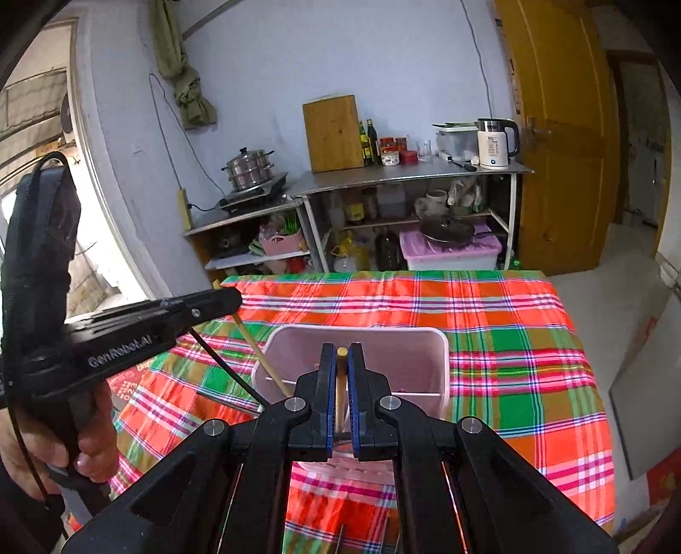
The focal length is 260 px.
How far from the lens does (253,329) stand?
1.455 ft

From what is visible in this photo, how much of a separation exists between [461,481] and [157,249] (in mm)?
1461

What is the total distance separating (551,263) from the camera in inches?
49.79

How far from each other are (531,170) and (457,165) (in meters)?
0.384

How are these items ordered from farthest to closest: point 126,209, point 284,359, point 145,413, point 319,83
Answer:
1. point 319,83
2. point 126,209
3. point 145,413
4. point 284,359

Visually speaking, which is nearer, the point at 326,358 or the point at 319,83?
the point at 326,358

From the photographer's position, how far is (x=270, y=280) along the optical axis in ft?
1.953

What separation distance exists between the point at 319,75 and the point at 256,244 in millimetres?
1076

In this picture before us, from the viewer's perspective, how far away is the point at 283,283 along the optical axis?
0.570 meters

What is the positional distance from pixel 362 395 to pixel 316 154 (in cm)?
156.7

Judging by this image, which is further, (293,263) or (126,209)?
(293,263)

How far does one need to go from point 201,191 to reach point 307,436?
1712mm

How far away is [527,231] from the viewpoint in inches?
46.45

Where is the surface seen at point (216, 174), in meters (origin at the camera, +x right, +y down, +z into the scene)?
(-0.838, -0.766, 1.545)

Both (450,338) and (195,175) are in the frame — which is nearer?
(450,338)

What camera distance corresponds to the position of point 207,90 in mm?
1195

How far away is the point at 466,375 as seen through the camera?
0.282 meters

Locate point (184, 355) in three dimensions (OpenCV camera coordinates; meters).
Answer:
(-0.295, 0.132, 0.426)

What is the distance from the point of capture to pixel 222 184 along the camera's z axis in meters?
1.580

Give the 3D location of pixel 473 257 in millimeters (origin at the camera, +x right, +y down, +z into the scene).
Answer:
(676, -144, 1191)

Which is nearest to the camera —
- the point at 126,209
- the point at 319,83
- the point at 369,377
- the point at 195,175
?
the point at 369,377

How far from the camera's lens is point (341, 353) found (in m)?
0.113

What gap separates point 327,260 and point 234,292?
1234 millimetres
